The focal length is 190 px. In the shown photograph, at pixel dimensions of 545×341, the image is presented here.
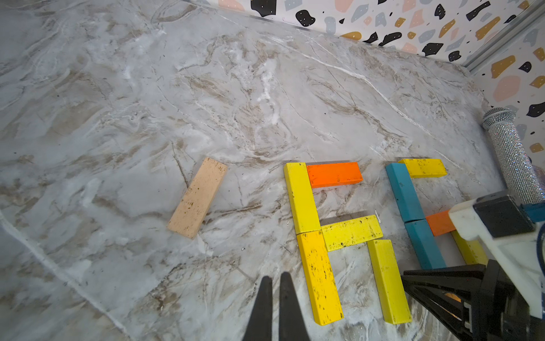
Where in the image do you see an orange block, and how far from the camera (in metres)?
[332,174], 0.278 metres

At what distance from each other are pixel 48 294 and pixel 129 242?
0.065 m

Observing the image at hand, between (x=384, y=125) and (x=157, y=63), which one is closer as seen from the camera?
(x=157, y=63)

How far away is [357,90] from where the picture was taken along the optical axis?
39.1cm

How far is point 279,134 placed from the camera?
29.6 centimetres

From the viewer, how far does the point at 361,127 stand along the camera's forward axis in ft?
1.157

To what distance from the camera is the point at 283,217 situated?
0.812 feet

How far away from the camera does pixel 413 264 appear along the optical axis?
0.894 ft

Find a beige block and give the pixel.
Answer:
(197, 198)

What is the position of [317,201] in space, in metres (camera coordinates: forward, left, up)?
(0.270, -0.068, -0.032)

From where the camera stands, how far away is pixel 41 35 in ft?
0.826

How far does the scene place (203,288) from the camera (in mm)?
196

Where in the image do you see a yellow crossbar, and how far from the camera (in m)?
(351, 232), 0.249 m

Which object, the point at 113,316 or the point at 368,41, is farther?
the point at 368,41

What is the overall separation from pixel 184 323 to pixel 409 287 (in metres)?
0.261

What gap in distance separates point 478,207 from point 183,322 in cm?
29.2

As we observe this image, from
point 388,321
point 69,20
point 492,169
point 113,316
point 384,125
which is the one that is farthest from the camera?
point 492,169

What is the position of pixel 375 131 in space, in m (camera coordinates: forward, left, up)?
(0.357, -0.199, 0.079)

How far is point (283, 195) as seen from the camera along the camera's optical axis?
259 millimetres

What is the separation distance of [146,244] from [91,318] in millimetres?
66
